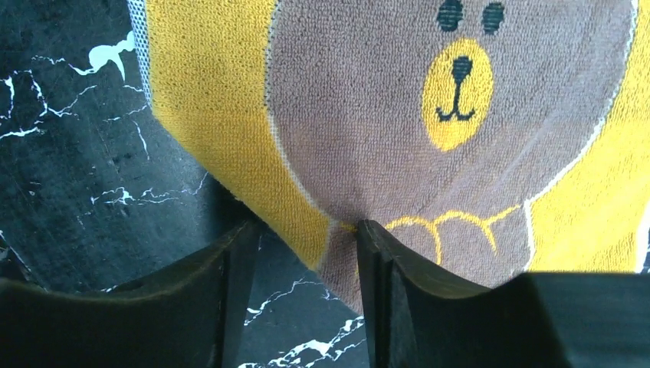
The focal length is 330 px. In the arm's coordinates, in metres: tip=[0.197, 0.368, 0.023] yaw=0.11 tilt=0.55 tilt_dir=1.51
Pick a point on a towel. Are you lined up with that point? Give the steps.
Towel: pixel (441, 118)
Going straight down, the gripper lands at: (306, 223)
Error right in the picture ≈ 0.058 m
Error up in the picture ≈ 0.047 m
Picture right, in the arm's axes = (cos(yaw), sin(yaw)) = (cos(0.11), sin(0.11)) = (0.994, 0.110)
Picture up, in the arm's axes = (-sin(yaw), cos(yaw)) = (-0.110, 0.994)
Move = error right × picture right + error up × picture up = 0.058 × (0.994, 0.110) + 0.047 × (-0.110, 0.994) = (0.052, 0.053) m
New position = tip + move = (0.197, 0.368) + (0.052, 0.053) = (0.249, 0.421) m
Length of the move = √(0.052² + 0.053²) = 0.074 m
Lined up (within 0.02 m)? 0.074 ≥ 0.02, so no
